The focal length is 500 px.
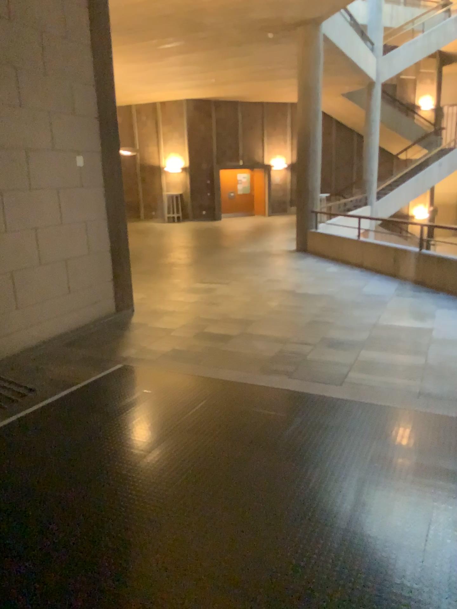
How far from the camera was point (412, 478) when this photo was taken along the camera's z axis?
9.06 feet

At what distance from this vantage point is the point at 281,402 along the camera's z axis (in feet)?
12.6

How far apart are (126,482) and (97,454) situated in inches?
15.4

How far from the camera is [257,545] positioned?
2215 mm

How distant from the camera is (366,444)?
10.3ft

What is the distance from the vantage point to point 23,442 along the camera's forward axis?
10.6 feet

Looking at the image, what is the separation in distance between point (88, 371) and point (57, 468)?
175cm

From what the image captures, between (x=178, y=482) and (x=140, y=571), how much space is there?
0.67 m

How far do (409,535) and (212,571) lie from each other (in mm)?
929

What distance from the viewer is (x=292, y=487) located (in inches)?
105

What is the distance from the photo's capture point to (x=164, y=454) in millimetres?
3033

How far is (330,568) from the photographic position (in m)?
2.08

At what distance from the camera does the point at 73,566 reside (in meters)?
2.08

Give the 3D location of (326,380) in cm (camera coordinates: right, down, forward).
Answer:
(85, 71, 427)

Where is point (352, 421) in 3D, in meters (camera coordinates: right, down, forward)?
(0.87, 0.86, 3.48)

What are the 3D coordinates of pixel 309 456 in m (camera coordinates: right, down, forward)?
(0.49, 0.95, 2.98)
